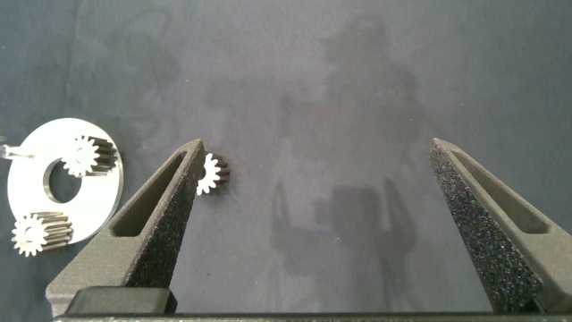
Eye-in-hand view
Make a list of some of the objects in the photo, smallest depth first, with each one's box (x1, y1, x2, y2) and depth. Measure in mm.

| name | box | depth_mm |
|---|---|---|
| small metal gear | [197, 152, 230, 195] | 270 |
| small metal gear | [62, 136, 117, 178] | 281 |
| small metal gear | [12, 212, 72, 257] | 283 |

